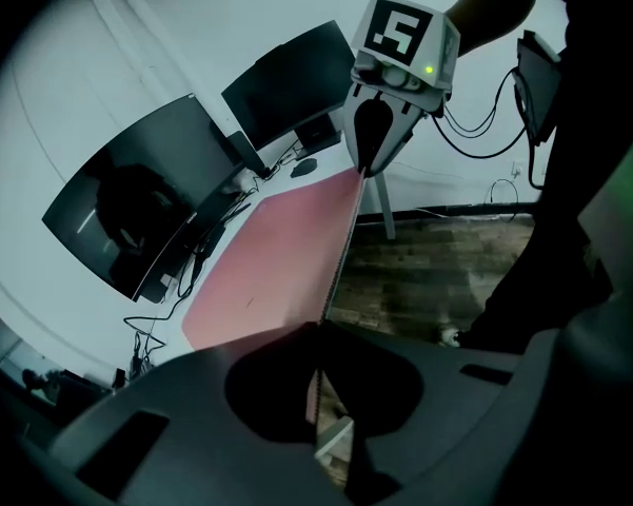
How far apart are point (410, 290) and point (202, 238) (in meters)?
1.036

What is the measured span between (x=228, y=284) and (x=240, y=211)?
1.170 feet

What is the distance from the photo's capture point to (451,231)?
2.828 ft

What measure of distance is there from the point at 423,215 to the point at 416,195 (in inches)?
7.33

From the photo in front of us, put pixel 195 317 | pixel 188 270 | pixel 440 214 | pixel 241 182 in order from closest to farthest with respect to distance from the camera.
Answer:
pixel 195 317, pixel 188 270, pixel 241 182, pixel 440 214

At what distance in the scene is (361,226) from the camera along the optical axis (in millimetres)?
1267

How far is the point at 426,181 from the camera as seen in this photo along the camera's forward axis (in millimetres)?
800

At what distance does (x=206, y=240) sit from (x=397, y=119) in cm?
55.7

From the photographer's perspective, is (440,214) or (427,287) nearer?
(427,287)

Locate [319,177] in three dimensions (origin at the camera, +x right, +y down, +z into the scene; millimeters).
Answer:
(9, -212, 419)

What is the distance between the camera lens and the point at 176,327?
0.307 meters

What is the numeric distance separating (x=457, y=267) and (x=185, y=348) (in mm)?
1196

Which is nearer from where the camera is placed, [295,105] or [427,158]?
[295,105]

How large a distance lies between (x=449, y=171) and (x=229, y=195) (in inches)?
46.23

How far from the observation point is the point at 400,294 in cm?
84.0

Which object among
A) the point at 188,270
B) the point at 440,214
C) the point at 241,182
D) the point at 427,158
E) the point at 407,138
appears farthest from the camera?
the point at 440,214

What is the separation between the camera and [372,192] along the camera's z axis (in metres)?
1.024

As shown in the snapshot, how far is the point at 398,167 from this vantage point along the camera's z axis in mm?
796

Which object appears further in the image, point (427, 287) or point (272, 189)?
point (427, 287)

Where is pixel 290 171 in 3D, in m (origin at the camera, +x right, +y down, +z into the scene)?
(-0.104, -0.323, 0.578)

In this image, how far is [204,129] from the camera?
40.7cm

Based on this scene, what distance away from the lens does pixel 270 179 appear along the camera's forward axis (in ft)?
2.084

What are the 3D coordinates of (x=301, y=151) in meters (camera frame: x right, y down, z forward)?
(-0.070, -0.480, 0.666)
